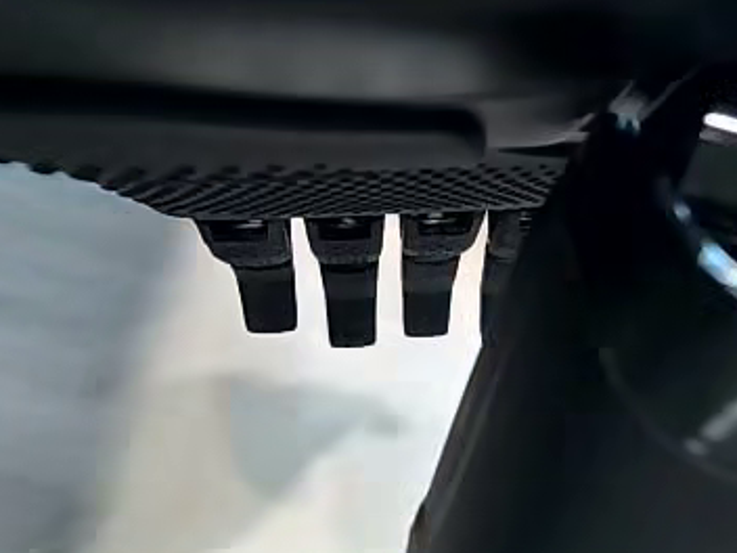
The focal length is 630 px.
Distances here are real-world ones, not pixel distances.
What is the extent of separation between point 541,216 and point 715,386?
0.090ft

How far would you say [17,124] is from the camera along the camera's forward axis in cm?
6.4

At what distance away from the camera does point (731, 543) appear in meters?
0.06

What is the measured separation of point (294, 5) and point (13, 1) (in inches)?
0.91

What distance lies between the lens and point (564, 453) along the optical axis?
0.210ft

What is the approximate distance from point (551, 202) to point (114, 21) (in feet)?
0.16

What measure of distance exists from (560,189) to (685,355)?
24 millimetres

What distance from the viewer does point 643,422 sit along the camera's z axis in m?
0.06

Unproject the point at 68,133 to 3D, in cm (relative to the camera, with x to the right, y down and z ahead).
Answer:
(-3.0, -1.4, 6.5)

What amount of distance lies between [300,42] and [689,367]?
0.04 m

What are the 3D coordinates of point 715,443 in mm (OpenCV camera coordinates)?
(30, 15, 54)

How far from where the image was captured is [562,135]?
0.217ft

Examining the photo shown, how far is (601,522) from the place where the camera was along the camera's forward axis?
62mm

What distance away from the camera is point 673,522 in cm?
5.8

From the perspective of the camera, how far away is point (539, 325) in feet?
0.22

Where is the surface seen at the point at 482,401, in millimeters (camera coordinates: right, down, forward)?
(14, 15, 77)

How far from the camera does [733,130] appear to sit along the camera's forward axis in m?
0.05
